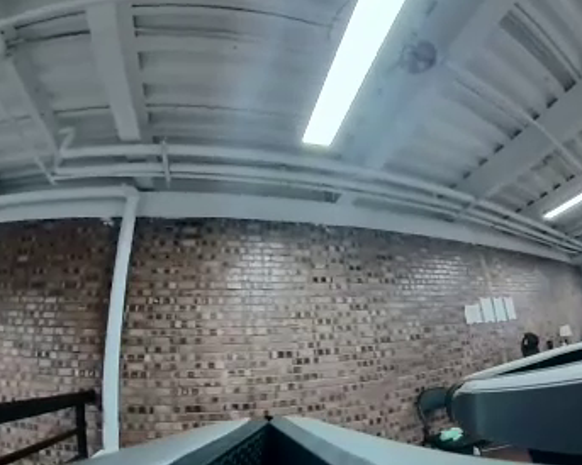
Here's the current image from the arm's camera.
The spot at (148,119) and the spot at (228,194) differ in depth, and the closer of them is the spot at (148,119).
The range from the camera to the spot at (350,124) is 2.3 m.
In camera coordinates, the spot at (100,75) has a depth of 1.5 m.
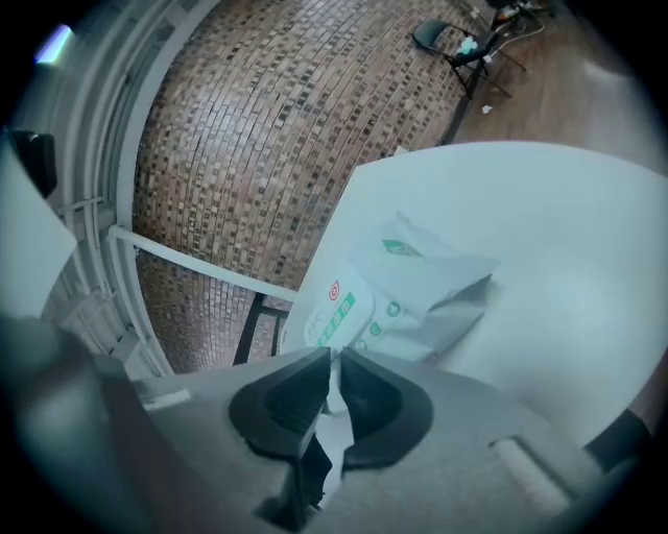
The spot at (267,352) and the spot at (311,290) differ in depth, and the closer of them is the spot at (311,290).
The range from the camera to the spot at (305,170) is 1.0 m.
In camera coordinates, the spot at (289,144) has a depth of 0.9 m.
